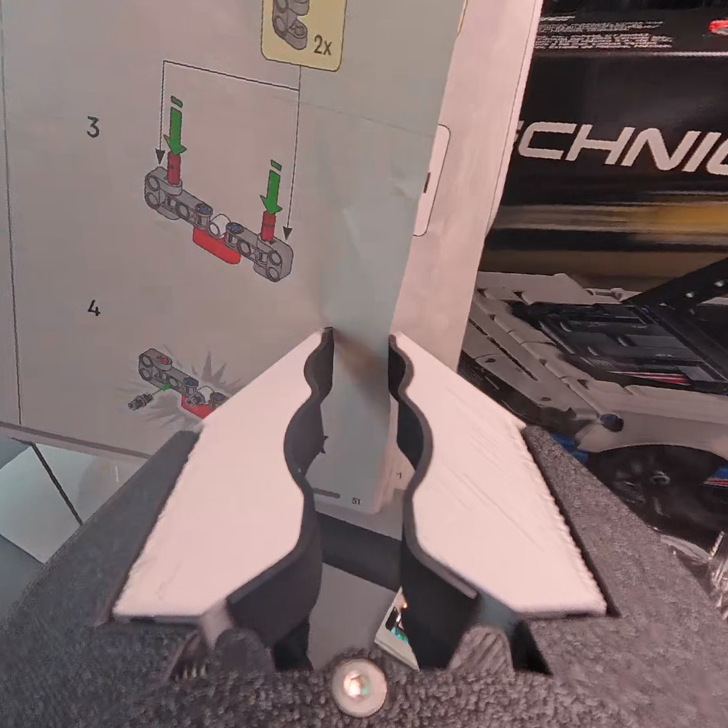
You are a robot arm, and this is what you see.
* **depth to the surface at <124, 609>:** 6.2 centimeters
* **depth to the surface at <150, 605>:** 6.2 centimeters
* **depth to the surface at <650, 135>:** 16.5 centimeters
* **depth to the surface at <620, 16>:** 19.5 centimeters
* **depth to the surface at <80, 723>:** 5.0 centimeters
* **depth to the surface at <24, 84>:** 14.0 centimeters
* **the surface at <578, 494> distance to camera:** 8.0 centimeters
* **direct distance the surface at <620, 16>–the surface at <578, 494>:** 20.8 centimeters
